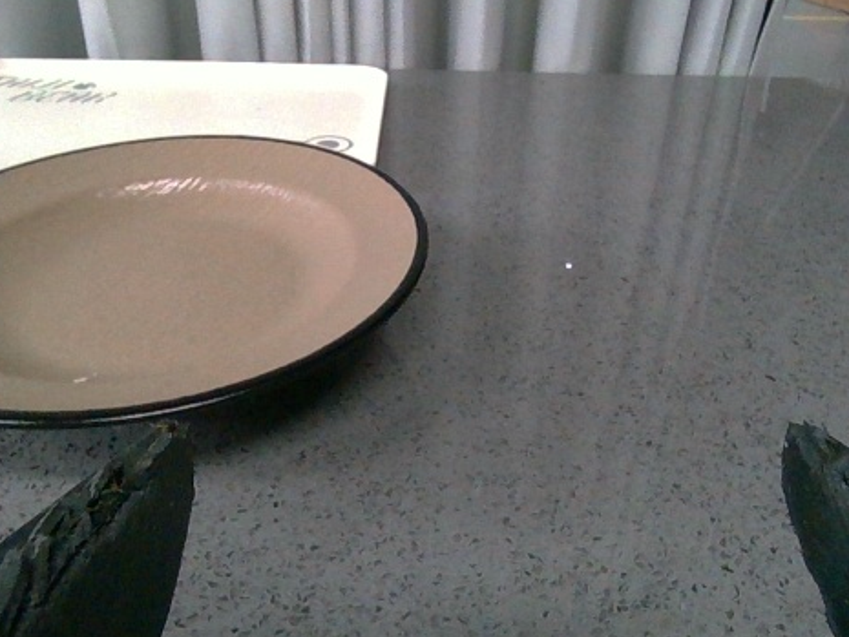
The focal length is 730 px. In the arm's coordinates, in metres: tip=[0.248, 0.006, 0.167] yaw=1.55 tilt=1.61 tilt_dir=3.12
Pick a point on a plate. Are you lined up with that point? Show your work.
Plate: at (119, 274)
Going straight down, the gripper lands: below the image
Offset right in the image ≈ -0.144 m
Offset up in the image ≈ 0.214 m
Image right, in the arm's axes = (cos(yaw), sin(yaw)) = (cos(1.55), sin(1.55)) = (0.021, 1.000)
Image up, in the arm's axes = (-sin(yaw), cos(yaw)) = (-1.000, 0.021)
Move = offset right · image right + offset up · image up = -0.144 · (0.021, 1.000) + 0.214 · (-1.000, 0.021) = (-0.217, -0.140) m
New position = tip + move = (0.248, 0.006) + (-0.217, -0.140) = (0.031, -0.134) m
Distance to move = √((-0.217)² + (-0.140)²) = 0.258 m
Lined up (within 0.02 m)? 0.258 ≥ 0.02, so no
